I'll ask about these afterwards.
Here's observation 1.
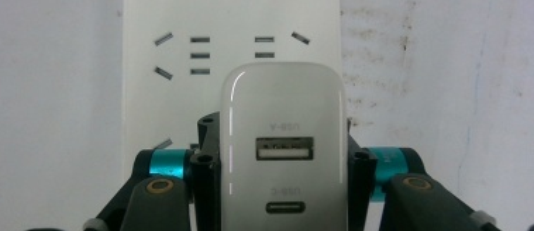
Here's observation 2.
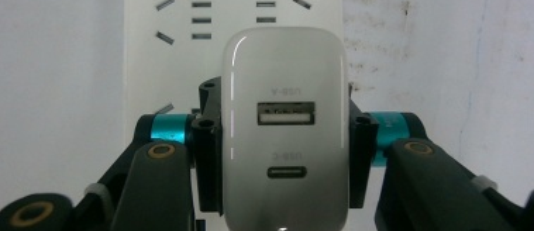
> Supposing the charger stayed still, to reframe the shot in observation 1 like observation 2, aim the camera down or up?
down
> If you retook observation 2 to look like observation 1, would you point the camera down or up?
up
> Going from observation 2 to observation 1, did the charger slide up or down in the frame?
down
